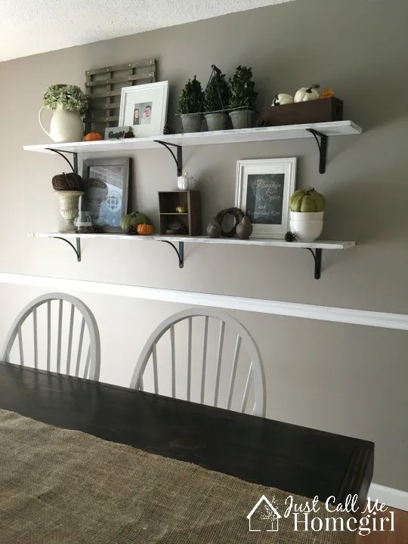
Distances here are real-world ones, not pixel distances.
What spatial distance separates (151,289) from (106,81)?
1.16 m

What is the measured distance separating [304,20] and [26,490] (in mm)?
2043

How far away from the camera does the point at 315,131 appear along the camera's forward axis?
1.89m

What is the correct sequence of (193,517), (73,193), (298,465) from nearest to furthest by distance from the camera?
(193,517), (298,465), (73,193)

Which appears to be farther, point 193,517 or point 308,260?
point 308,260

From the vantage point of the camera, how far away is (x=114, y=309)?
8.71 ft

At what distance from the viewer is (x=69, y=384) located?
154cm

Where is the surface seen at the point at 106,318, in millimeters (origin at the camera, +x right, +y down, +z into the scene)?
(-571, 273, 2689)

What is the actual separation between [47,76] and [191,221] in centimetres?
135

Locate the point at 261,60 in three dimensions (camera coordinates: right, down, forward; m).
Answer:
(0.26, -0.98, 2.10)

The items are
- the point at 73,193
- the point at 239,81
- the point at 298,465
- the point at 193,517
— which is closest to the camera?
the point at 193,517

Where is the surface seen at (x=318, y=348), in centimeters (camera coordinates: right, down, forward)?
(54, 36, 214)

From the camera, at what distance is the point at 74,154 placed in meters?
2.66

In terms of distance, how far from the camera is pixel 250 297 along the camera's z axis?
2252 mm

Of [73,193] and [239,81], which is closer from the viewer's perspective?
[239,81]

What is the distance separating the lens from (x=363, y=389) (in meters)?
2.06

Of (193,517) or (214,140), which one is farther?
(214,140)

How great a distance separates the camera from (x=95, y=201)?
2.59m

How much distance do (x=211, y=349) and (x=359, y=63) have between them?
1.47m

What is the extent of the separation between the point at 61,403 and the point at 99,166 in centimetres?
155

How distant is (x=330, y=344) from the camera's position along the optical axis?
211 centimetres

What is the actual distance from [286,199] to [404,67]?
2.28 feet

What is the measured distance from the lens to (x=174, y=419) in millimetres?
1300
